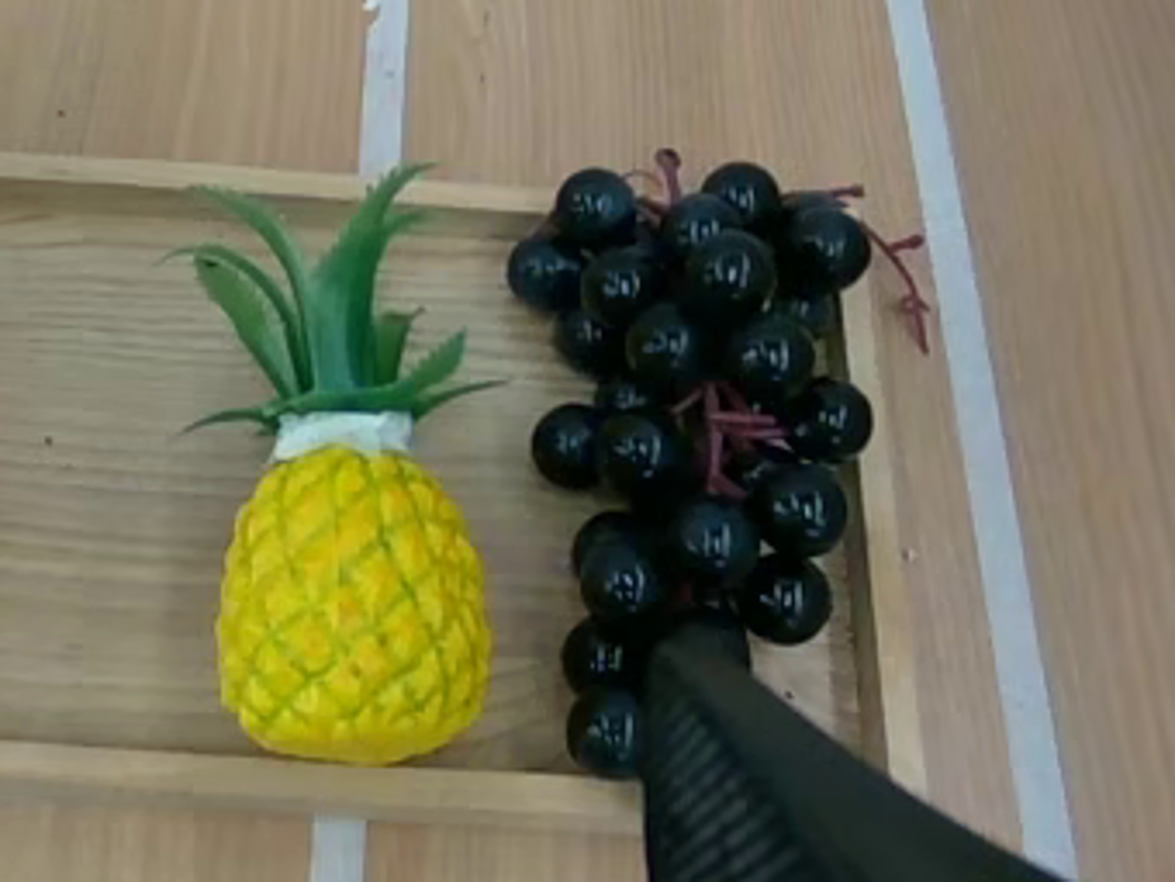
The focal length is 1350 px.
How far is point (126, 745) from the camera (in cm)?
30.4
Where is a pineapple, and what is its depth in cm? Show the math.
Position in the image: (350, 627)
Endpoints: (333, 246), (371, 763)
Apparent size = sqrt((371 - 333)^2 + (763 - 246)^2) = 518 px
Physical size: about 11.0 cm
Distance = focal length * physical size / apparent size = 1350 * 11.0 / 518 = 28.7 cm
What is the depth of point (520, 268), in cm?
34.5
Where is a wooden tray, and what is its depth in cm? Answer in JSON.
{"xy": [12, 517], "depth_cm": 32.8}
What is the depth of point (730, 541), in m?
0.287
